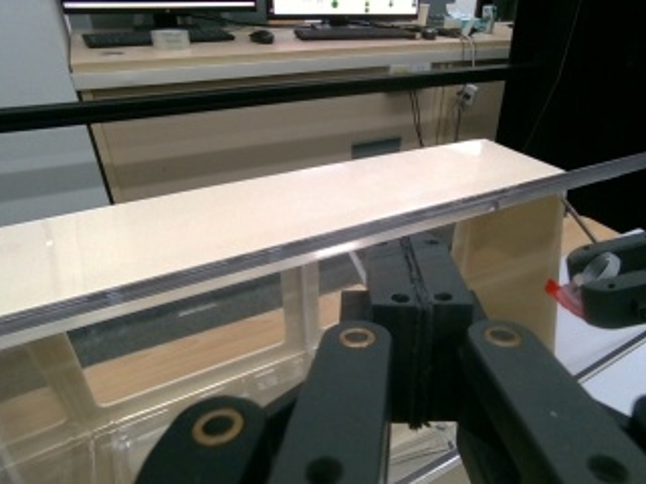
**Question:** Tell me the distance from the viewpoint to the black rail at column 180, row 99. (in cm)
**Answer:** 101.2 cm

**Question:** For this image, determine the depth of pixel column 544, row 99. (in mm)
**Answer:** 1448 mm

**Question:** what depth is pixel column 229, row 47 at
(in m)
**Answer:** 1.414 m

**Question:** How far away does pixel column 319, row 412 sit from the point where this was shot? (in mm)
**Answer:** 57 mm

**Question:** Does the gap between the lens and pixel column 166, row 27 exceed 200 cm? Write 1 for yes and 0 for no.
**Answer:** 0

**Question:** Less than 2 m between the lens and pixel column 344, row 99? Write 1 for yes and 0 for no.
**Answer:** 1

